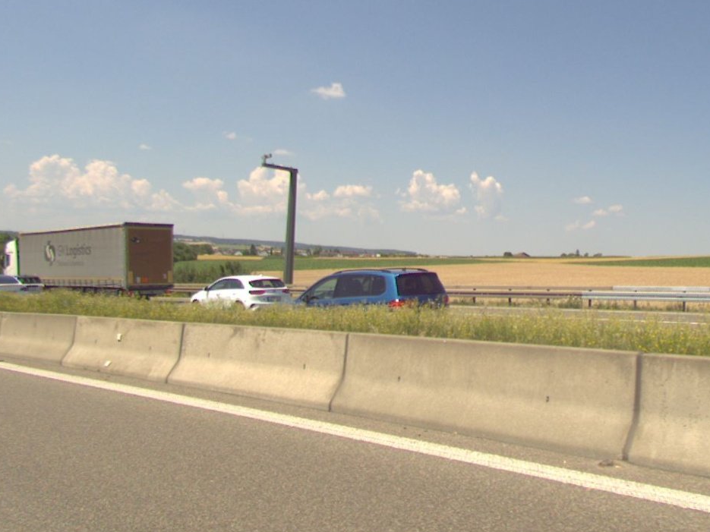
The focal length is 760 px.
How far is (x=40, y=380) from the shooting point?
12.0 metres

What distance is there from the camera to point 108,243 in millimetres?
40704

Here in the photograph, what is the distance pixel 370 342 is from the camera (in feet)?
25.9

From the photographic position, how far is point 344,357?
8179mm

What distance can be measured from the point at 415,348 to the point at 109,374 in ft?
20.4

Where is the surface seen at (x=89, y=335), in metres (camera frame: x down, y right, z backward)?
(1.08, -4.20, -12.99)

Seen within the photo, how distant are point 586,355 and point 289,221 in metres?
41.0

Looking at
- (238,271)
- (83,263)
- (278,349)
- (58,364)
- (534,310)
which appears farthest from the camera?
(238,271)

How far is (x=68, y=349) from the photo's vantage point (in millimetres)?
13482

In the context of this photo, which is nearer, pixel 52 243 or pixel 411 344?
pixel 411 344

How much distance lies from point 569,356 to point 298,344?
3660mm

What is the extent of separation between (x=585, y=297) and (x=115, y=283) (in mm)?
23582

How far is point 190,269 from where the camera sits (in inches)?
2221

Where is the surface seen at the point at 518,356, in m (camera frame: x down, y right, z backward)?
(0.77, 1.43, -6.48)

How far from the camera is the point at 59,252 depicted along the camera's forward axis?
44.8 metres

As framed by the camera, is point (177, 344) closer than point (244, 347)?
No

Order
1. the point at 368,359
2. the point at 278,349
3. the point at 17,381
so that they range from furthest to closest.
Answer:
the point at 17,381 → the point at 278,349 → the point at 368,359

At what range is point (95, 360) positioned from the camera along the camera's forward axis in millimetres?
12588

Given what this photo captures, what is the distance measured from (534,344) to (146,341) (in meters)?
6.42

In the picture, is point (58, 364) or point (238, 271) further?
point (238, 271)

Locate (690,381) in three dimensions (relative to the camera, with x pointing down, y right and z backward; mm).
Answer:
(826, 2451, -5267)

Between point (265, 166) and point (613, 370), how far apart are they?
40.8 m

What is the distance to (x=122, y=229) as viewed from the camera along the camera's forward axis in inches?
1546
